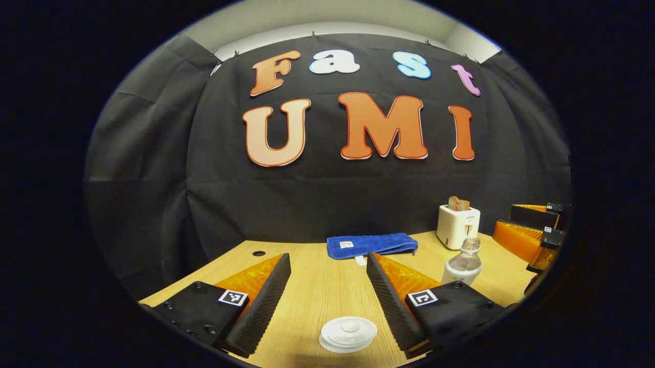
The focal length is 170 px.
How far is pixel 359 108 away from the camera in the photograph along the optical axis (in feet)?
1.896

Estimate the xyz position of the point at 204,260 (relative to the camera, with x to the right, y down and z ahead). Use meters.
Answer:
(-0.662, 0.447, 0.614)

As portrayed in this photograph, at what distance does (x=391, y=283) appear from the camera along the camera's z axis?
0.086 metres

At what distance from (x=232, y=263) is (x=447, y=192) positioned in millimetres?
914

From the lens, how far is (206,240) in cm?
63.3

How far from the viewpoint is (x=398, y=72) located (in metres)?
0.545

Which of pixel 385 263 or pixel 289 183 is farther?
pixel 289 183

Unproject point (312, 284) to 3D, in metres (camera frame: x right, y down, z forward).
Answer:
(-0.042, 0.308, 0.384)

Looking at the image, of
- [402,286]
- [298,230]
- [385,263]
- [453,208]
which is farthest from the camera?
[298,230]

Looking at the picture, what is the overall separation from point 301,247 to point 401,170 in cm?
55.2

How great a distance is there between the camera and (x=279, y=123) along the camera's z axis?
0.617m

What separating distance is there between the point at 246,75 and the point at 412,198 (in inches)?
41.33

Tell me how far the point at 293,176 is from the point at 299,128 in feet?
0.743

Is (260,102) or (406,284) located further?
(260,102)

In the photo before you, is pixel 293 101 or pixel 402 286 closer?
pixel 402 286

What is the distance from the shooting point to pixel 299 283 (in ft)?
1.272

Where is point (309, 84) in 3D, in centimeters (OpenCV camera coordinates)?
(-7.8, -51.7, 58.7)

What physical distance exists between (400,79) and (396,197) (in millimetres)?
627

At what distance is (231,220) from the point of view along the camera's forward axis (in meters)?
0.661

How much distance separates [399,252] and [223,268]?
0.633 meters

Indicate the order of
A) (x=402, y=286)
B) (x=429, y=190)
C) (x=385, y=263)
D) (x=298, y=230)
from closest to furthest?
(x=402, y=286) → (x=385, y=263) → (x=429, y=190) → (x=298, y=230)

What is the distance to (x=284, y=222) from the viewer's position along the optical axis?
2.242 ft

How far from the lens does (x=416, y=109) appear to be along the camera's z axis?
54.4 cm
